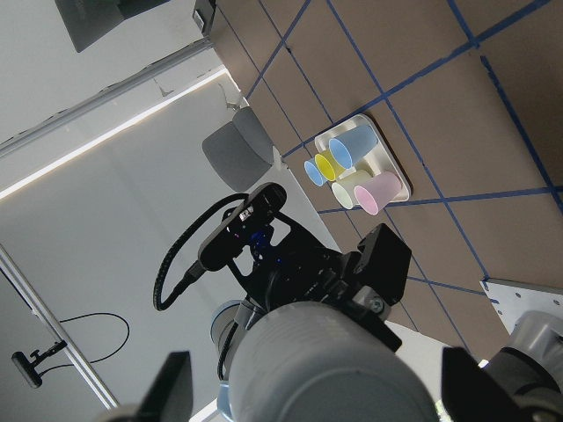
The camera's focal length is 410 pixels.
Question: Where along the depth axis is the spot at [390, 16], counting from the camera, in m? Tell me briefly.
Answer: Depth: 0.65 m.

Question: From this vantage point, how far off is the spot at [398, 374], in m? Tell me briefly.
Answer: The spot at [398, 374] sits about 0.17 m away.

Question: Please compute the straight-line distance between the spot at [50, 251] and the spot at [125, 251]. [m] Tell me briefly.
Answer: Close to 0.40 m.

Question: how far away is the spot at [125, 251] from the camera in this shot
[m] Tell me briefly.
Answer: I'd estimate 2.41 m.

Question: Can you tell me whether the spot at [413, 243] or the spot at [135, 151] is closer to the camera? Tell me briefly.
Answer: The spot at [413, 243], it seems.

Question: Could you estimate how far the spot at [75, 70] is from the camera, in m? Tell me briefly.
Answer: 2.24 m.

